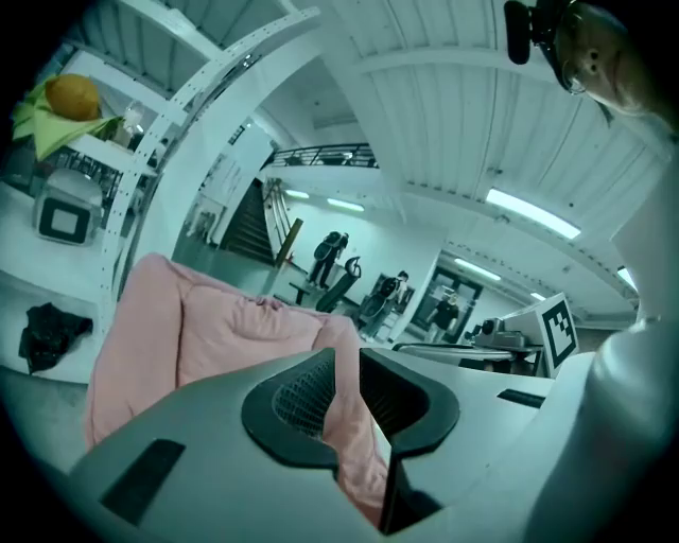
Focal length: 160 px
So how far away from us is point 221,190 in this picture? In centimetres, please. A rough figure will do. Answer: 236
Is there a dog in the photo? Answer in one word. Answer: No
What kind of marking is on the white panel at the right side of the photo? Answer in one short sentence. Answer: It has a black-and-white square marker pattern.
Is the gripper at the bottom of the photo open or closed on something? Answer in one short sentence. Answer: The gripper is closed on the pink fabric.
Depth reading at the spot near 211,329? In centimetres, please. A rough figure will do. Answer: 27
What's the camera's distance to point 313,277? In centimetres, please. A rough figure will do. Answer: 360
